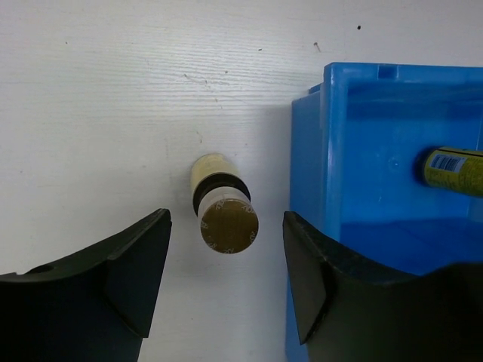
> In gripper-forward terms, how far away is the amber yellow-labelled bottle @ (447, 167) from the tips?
100 millimetres
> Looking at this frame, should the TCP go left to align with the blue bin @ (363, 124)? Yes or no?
No
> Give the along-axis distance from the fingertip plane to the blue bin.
151 millimetres
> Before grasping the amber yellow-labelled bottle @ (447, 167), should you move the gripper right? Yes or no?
Yes
